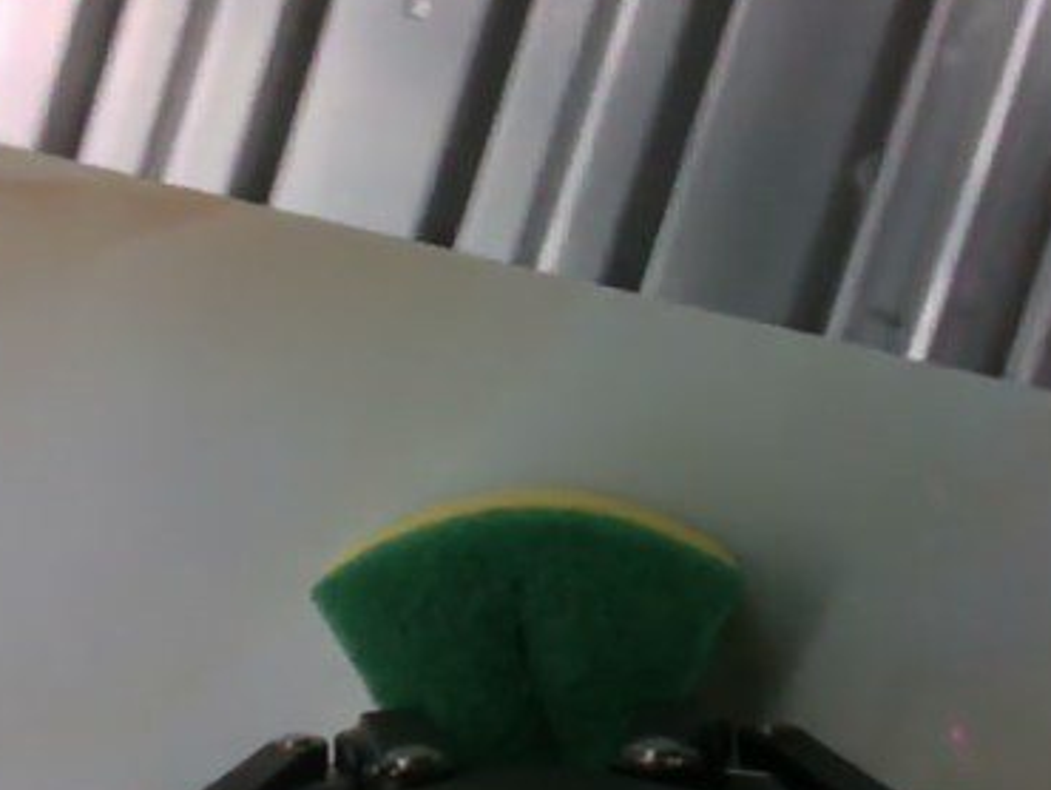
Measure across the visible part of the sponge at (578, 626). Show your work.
Real size ≈ 5.6 cm
Opposite edges: (334, 632), (723, 624)
Apparent size = √((723 - 334)² + (632 - 624)²) = 389 px
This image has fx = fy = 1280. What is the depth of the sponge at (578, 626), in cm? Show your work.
Depth = focal length × real size / apparent size = 1280 × 5.6 / 389 = 18.4 cm
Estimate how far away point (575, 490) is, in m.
0.25
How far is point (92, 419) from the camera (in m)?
0.27
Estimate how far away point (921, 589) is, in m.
0.27
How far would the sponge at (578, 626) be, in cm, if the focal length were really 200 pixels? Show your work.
Depth = focal length × real size / apparent size = 200 × 5.6 / 389 = 2.9 cm
